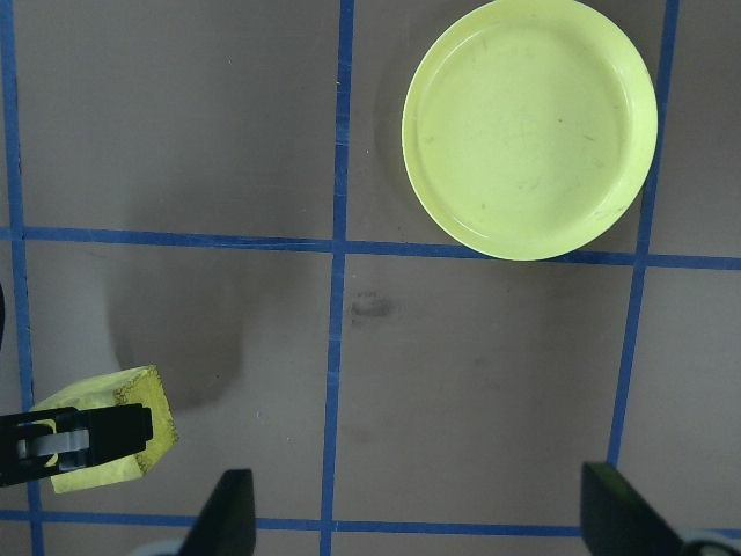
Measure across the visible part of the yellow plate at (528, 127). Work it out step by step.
True span ≈ 18.4 cm
Edge pixels: (403, 129), (655, 129)
Apparent span = 655 − 403 = 252 px
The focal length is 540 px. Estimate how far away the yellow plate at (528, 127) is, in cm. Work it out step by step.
Distance from the camera = focal length × true span ÷ apparent span = 540 × 18.4 ÷ 252 = 39.4 cm
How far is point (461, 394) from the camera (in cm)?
43.8
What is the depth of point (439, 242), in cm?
41.5
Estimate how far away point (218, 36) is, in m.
0.385
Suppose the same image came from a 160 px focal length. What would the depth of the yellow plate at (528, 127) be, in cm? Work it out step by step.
Distance from the camera = focal length × true span ÷ apparent span = 160 × 18.4 ÷ 252 = 11.7 cm
